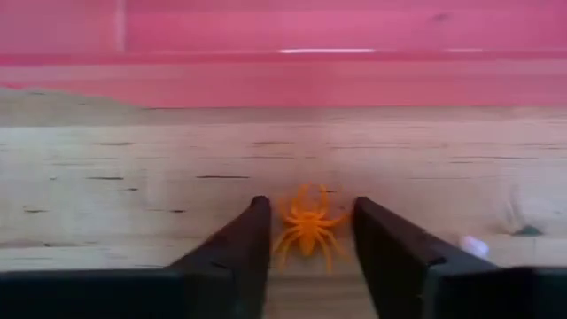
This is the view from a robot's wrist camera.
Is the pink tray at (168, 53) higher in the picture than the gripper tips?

Yes.

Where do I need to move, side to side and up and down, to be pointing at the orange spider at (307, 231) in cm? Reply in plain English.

0.4 centimeters to the left and 0.3 centimeters down in the tool frame.

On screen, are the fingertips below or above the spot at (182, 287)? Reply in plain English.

The fingertips appear above the spot at (182, 287) in the picture.

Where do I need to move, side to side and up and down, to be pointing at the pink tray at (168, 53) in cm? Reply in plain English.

5.3 centimeters to the left and 5.5 centimeters up in the tool frame.

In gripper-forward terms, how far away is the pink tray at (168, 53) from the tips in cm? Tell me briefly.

Looks like 1.2 centimeters.

